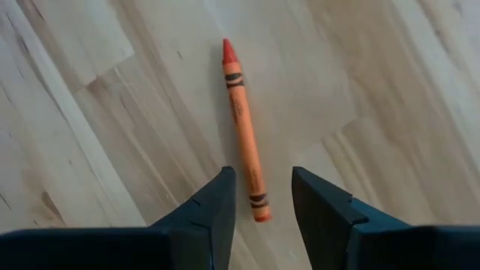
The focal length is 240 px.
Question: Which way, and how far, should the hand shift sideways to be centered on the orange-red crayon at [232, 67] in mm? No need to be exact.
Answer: Left 16 millimeters.

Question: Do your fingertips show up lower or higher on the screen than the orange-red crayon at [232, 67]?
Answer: Lower.

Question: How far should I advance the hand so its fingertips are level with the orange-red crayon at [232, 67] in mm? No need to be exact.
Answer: About 26 millimeters.

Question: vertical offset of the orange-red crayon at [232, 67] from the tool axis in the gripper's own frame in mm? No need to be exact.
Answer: Up 45 millimeters.

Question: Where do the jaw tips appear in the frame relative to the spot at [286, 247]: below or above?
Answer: Above.

